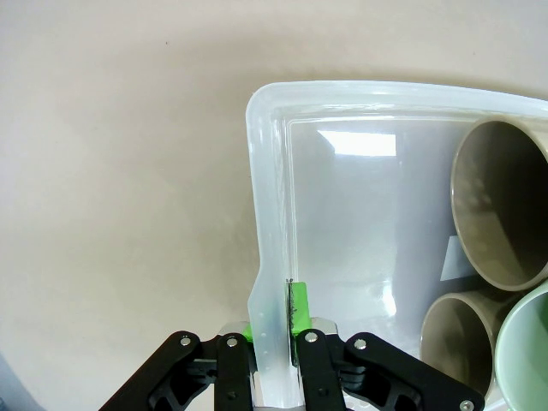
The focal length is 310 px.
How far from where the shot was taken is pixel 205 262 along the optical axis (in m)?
0.20

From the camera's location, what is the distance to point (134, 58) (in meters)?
0.15

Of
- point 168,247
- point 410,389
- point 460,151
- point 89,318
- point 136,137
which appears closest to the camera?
point 410,389

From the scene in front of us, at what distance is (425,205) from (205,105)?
0.13 metres

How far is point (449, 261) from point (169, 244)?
0.18 metres

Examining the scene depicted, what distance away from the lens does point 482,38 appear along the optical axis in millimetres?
138

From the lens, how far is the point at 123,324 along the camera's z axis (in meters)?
0.22

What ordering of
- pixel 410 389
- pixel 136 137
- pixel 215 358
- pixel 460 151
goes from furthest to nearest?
pixel 136 137
pixel 460 151
pixel 215 358
pixel 410 389

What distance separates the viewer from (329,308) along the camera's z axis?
183 mm

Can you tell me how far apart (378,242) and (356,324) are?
59 mm

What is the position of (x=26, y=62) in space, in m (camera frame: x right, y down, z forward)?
(-0.169, -0.101, 0.145)

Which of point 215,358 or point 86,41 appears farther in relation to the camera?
point 86,41

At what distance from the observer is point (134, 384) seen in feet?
0.25

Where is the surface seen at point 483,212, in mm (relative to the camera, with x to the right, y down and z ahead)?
(121, 2, 151)

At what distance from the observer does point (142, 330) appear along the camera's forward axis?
0.723ft

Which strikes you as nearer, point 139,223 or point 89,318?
point 139,223

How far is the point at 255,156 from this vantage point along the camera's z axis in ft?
0.36

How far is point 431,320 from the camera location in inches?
6.93

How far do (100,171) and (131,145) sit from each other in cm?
2.9

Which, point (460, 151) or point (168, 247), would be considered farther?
point (168, 247)

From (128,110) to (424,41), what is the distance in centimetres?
17.3

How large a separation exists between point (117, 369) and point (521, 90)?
400 millimetres

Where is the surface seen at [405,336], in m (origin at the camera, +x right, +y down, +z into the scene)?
(0.092, 0.088, 0.191)
